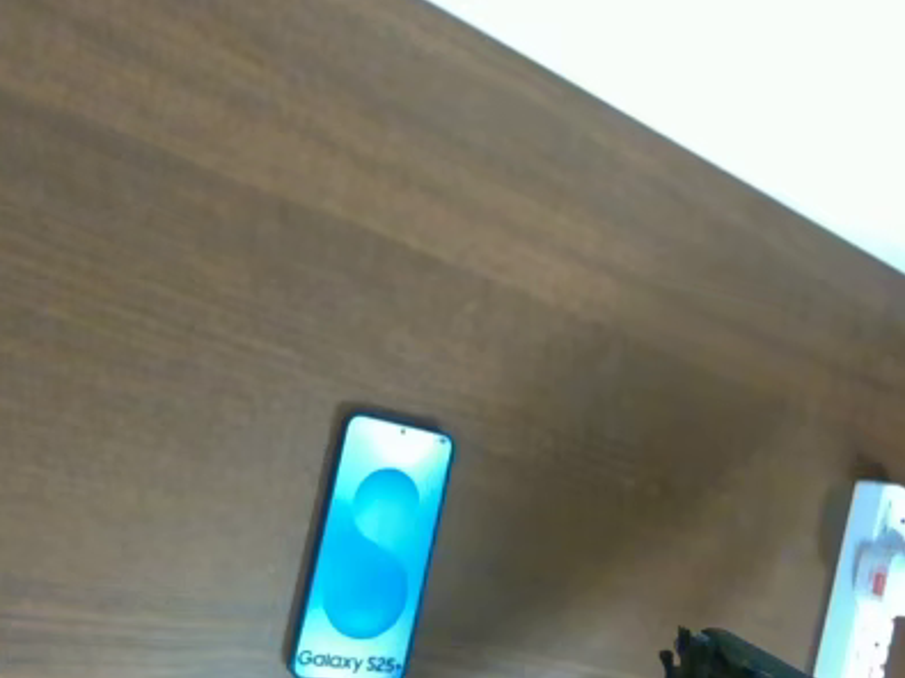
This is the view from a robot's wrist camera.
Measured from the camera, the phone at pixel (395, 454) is 44.7 cm away.
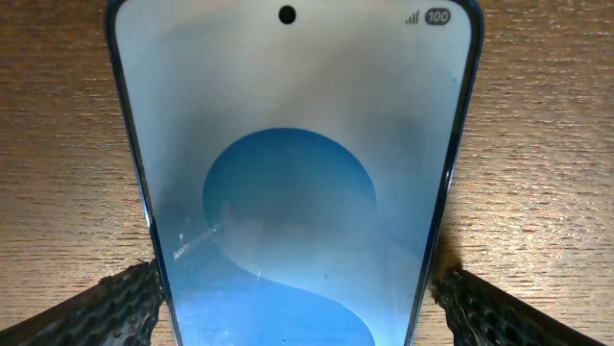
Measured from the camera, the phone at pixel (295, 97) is 6.9 cm away.
